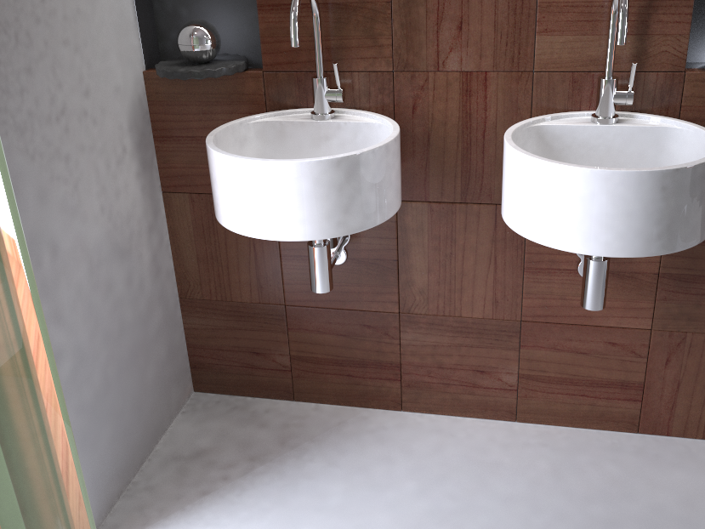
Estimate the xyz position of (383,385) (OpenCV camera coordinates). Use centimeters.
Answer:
(9, 34, 211)

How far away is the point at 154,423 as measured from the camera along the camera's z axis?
2038mm

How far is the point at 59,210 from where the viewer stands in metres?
1.57

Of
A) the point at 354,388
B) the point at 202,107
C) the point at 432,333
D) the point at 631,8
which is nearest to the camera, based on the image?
the point at 631,8

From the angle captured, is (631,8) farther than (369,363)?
No

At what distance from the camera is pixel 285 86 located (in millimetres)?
1795

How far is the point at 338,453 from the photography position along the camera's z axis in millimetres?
1988

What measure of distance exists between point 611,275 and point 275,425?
983 mm

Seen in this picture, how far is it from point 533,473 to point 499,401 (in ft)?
0.74

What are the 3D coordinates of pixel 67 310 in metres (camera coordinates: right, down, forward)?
(-0.61, 0.10, 1.62)

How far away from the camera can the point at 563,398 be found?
1998 millimetres

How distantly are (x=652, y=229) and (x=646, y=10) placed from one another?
0.52 meters

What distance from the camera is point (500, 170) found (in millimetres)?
1767

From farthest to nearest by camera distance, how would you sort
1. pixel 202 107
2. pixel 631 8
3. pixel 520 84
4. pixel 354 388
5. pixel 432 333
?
pixel 354 388 > pixel 432 333 > pixel 202 107 > pixel 520 84 > pixel 631 8

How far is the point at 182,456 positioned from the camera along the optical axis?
6.60 feet

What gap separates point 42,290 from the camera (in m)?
1.53

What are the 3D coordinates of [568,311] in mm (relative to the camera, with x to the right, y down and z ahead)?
(542, 118, 1887)

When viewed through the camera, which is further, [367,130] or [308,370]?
[308,370]

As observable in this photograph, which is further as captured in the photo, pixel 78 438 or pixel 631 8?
pixel 78 438

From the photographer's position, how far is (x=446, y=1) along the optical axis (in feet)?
5.34

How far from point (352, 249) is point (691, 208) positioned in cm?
86

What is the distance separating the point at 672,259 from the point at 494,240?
16.4 inches

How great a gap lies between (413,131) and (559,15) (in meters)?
0.41
